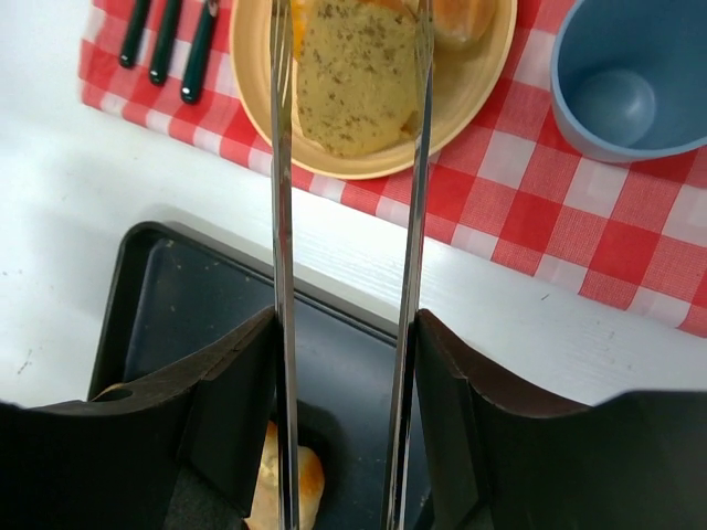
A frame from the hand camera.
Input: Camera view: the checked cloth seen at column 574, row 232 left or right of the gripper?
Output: right
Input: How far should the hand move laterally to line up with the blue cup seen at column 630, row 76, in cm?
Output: 16.3 cm to the right
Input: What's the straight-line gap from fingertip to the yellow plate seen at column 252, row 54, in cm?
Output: 25.7 cm
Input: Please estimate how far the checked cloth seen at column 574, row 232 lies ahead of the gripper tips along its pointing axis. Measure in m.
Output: 0.107 m
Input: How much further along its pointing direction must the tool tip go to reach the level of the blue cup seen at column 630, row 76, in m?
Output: 0.168 m
